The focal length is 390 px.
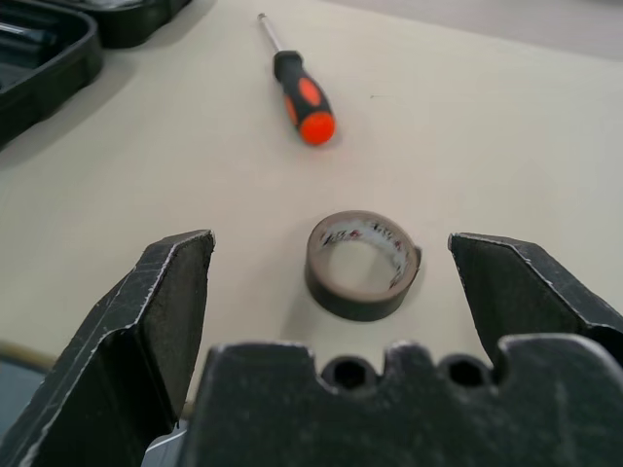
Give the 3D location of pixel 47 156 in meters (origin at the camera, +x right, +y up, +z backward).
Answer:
(-0.142, 0.041, -0.209)

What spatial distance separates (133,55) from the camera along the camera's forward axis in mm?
286

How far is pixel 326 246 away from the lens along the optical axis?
188mm

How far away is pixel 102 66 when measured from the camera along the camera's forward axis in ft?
0.900

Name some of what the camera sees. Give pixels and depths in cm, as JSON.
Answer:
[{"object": "grey-black roll", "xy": [363, 264], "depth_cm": 18.4}]

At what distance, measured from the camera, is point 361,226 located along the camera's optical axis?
0.617 feet

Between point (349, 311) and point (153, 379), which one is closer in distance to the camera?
point (153, 379)

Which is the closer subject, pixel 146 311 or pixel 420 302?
pixel 146 311

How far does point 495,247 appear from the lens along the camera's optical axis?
8.2 cm

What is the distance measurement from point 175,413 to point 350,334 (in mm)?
104

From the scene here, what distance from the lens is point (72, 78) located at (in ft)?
0.795

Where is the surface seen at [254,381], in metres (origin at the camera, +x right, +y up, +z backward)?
(-0.006, -0.019, -0.049)

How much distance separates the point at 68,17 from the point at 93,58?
36mm

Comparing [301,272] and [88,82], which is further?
[88,82]

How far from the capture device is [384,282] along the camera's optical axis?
0.584ft

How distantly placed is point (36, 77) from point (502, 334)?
0.258 m

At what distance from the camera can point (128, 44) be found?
294 millimetres

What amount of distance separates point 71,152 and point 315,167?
0.453 feet
